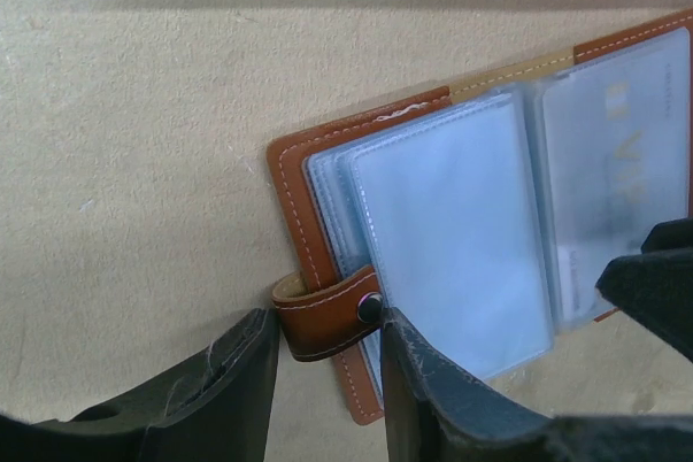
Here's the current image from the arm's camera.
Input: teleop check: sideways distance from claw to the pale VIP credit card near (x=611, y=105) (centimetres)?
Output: Measured sideways from the fingers, the position of the pale VIP credit card near (x=611, y=105) is 9.1 centimetres right.
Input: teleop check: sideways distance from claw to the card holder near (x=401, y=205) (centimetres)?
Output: Measured sideways from the fingers, the position of the card holder near (x=401, y=205) is 2.2 centimetres right.
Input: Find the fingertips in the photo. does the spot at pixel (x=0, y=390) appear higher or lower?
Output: In the photo, the spot at pixel (x=0, y=390) appears lower than the fingertips.
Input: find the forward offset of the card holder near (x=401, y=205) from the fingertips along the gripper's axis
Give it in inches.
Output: Measured along the approach axis, the fingertips are short of the card holder near (x=401, y=205) by 0.9 inches.
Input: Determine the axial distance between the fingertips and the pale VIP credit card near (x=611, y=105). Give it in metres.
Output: To be level with the pale VIP credit card near (x=611, y=105), the gripper must still advance 0.057 metres.
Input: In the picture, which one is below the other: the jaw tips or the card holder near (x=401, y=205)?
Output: In the picture, the jaw tips are below the card holder near (x=401, y=205).
